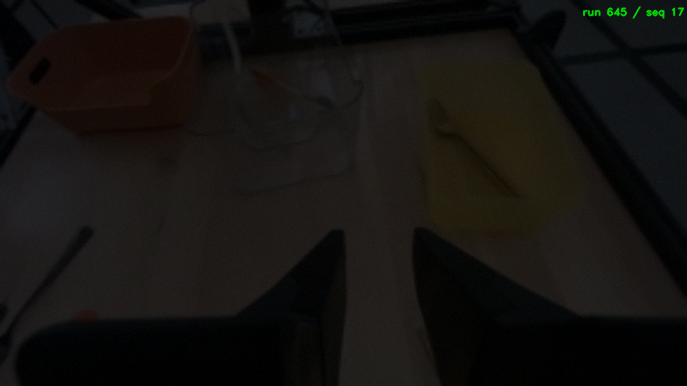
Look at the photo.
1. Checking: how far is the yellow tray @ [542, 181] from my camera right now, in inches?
13.8
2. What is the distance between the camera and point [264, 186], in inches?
15.4
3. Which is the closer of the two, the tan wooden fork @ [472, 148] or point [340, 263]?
point [340, 263]
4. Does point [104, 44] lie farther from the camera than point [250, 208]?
yep
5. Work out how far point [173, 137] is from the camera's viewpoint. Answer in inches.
17.6
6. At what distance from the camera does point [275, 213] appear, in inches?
14.5
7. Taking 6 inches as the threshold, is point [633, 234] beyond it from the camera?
yep
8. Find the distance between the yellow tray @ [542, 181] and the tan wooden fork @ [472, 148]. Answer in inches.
3.1
